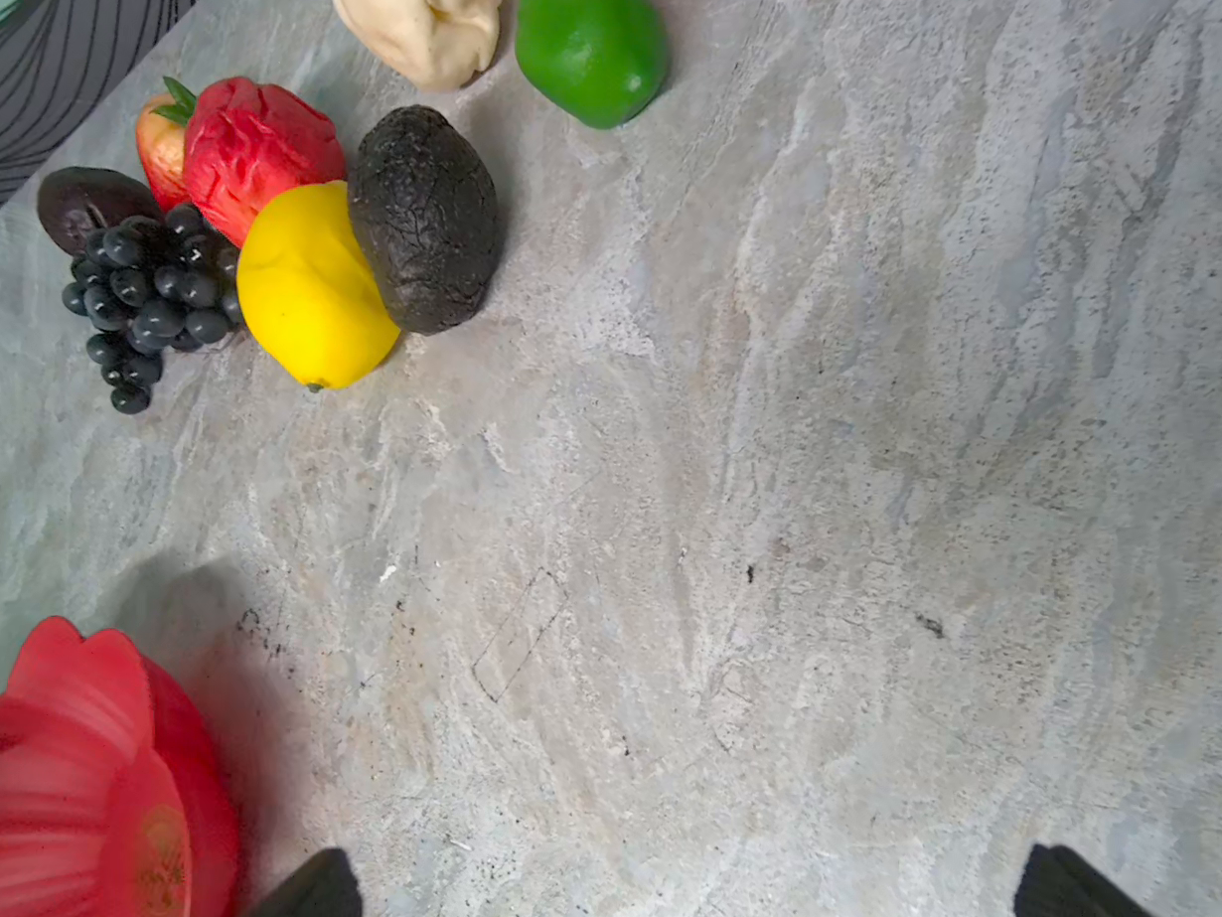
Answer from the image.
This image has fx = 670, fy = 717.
Which direction word would guide someone correctly about where the strawberry @ (166,111) is relative to the avocado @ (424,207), left or right? left
With only rightward moves allowed in the camera's view, which of the avocado or the strawberry @ (166,111) should be moved to close the gap between them? the strawberry
